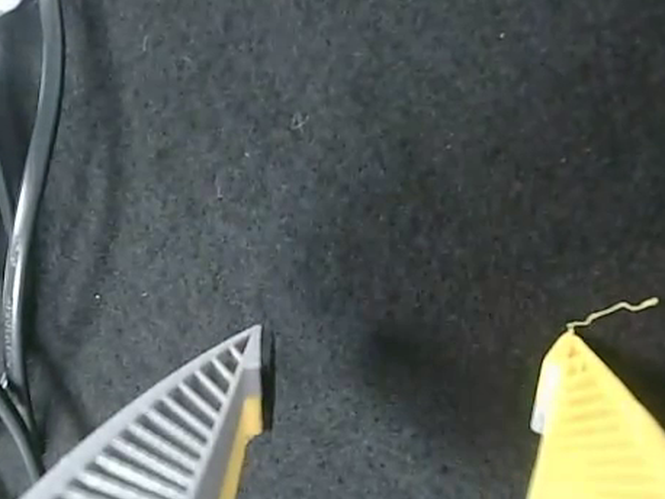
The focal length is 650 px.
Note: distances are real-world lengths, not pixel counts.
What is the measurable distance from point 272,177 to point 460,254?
0.05 m

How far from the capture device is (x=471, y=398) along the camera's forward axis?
0.436ft

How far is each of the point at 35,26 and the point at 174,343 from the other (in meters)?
0.09

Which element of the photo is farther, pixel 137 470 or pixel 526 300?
pixel 526 300

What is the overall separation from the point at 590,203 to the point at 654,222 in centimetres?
1.1

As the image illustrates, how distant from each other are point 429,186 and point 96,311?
0.09m

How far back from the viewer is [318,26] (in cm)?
14.5

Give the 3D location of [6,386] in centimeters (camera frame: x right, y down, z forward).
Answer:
(-8.4, 3.6, 16.8)

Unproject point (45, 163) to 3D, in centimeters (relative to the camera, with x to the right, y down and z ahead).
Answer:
(-6.9, -2.1, 15.6)

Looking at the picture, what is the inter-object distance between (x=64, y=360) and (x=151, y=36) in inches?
3.38

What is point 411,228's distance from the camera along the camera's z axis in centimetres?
13.7

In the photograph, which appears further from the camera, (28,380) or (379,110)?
(28,380)

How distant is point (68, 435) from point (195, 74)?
0.10 m

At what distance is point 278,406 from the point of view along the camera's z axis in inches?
5.83

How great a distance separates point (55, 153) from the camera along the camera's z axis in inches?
6.76

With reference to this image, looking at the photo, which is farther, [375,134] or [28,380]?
[28,380]

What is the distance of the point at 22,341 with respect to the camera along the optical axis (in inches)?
6.47

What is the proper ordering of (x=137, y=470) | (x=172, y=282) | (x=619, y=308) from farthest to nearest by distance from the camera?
(x=172, y=282)
(x=619, y=308)
(x=137, y=470)

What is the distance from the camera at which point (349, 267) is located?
14.2 centimetres

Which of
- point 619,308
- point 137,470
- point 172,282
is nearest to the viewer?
point 137,470

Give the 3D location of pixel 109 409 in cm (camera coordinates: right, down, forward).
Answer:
(-5.7, 4.1, 16.5)

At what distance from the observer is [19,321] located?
16.2cm

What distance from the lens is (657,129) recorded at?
4.78 inches
